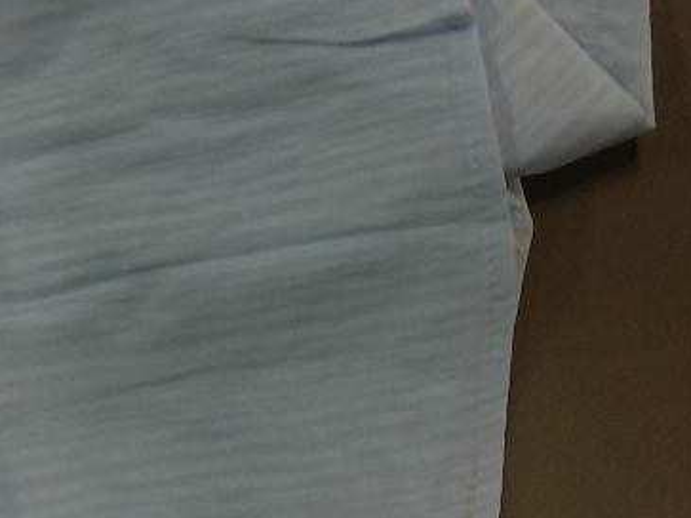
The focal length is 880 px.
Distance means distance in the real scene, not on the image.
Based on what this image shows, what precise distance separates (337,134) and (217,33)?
4.5 cm

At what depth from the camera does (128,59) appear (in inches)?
9.53

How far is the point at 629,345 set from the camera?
0.250m

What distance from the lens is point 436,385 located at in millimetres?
248

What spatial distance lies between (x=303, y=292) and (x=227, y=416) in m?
0.041

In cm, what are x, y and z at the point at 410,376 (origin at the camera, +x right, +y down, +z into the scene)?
(1.7, 3.2, 24.8)

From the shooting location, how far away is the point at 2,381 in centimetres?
24.6

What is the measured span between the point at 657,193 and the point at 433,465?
0.314ft

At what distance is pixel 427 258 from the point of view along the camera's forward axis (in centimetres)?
24.4

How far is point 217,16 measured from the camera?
0.801ft

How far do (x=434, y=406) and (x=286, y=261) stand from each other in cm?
5.6

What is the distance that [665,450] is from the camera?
0.251 metres

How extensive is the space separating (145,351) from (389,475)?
2.97 inches

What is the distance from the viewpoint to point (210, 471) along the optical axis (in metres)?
0.248

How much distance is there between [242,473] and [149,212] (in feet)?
0.254

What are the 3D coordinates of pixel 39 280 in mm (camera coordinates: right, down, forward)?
(-87, 7, 245)

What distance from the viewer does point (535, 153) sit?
0.240 metres

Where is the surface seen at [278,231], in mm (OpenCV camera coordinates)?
(-19, -8, 244)
